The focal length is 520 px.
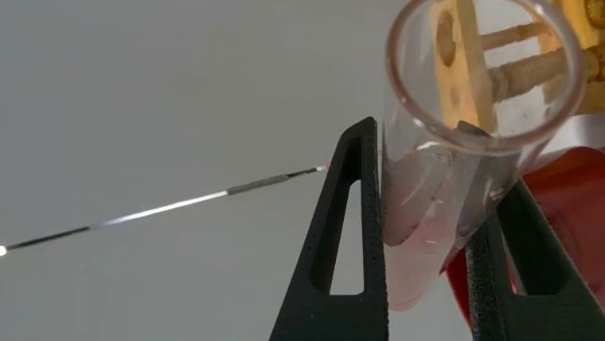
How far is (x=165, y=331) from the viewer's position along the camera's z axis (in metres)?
0.399

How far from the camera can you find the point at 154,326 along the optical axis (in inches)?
15.69

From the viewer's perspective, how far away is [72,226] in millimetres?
394

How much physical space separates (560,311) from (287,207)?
1.089 feet

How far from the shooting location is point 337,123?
0.402m

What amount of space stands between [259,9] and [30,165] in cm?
19.9

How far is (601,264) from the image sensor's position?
0.185m

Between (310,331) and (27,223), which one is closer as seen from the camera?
(310,331)

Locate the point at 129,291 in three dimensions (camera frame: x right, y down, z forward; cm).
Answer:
(-12.4, 8.8, 39.7)

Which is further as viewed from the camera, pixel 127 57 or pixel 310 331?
pixel 127 57

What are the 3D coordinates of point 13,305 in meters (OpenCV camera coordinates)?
(-0.200, 0.095, 0.393)

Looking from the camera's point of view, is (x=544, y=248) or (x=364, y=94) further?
(x=364, y=94)

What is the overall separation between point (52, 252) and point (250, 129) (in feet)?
0.539

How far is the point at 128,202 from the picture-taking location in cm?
39.6

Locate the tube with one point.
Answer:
(425, 215)

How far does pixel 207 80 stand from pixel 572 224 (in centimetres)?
28.6

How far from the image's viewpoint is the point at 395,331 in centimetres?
41.0

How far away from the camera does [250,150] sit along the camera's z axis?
0.399m
